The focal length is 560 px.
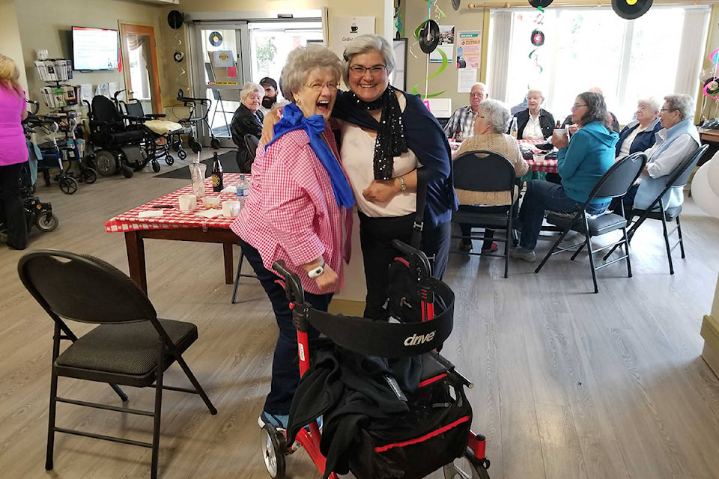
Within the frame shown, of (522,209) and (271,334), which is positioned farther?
(522,209)

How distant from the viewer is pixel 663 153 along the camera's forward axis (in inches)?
151

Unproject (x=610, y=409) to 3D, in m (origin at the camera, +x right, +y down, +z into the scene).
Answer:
(1.03, 0.70, 2.30)

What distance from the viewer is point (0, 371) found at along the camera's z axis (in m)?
2.58

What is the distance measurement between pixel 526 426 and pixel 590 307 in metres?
1.34

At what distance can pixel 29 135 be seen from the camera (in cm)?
570

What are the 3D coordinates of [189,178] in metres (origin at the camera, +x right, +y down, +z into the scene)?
(-2.13, -0.77, 6.99)

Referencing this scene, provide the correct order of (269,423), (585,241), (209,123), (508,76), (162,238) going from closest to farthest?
(269,423), (162,238), (585,241), (508,76), (209,123)

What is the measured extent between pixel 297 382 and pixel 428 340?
788 millimetres

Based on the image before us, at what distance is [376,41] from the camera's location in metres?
1.84

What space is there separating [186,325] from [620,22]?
7.15 metres

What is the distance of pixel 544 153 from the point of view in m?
4.56

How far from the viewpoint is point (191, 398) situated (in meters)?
2.39

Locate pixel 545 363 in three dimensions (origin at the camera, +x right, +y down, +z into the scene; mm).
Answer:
(890, 592, 2666)

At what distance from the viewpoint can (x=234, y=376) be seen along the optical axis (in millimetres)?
2549

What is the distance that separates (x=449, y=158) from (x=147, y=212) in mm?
1422

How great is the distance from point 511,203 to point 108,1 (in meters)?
7.18

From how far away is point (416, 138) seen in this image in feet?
6.56

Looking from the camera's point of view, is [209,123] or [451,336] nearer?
[451,336]

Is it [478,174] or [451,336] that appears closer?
[451,336]

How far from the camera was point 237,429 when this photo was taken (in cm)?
218

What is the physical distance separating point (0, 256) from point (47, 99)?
129 inches

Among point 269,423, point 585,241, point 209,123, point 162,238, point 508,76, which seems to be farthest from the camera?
point 209,123
